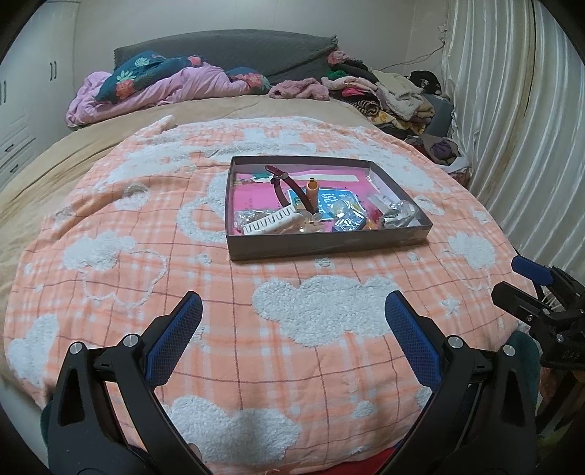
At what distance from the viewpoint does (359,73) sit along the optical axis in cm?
148.9

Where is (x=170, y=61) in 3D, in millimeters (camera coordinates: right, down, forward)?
(-844, -1189, 1051)

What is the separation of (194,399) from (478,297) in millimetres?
397

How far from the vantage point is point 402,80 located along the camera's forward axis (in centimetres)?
148.5

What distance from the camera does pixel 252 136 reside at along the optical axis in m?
0.610

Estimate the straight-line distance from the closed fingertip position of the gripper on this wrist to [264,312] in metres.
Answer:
0.106

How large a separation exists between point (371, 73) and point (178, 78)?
1567 millimetres

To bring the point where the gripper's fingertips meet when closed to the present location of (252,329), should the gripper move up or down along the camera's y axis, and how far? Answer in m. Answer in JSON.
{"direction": "down", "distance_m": 0.060}

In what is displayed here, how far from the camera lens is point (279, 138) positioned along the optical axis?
0.614 metres

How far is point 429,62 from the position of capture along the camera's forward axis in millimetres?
1396

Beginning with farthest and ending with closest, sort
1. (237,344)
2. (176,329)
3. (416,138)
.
(416,138) > (237,344) > (176,329)

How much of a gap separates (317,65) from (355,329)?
7.212 feet

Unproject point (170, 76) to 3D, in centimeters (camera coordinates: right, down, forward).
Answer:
(-80.4, -103.9, 106.4)

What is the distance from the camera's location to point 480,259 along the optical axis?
12.54 inches

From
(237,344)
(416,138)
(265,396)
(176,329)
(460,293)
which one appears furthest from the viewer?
(416,138)

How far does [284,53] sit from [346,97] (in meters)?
0.742

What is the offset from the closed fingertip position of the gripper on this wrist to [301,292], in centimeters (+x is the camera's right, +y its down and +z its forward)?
(1.0, 3.2, 11.5)

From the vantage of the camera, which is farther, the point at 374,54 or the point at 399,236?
the point at 374,54

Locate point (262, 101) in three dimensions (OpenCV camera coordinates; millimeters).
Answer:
(-175, -777, 1157)

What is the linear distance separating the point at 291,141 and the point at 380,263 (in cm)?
45.8

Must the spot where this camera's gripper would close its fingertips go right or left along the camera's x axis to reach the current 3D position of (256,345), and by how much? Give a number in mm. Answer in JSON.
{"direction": "left", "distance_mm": 34}

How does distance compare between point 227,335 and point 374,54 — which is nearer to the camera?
point 227,335

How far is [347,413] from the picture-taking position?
0.157m

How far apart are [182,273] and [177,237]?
67mm

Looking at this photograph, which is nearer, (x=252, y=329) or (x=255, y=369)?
(x=255, y=369)

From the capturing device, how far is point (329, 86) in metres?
1.618

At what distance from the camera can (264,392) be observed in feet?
0.537
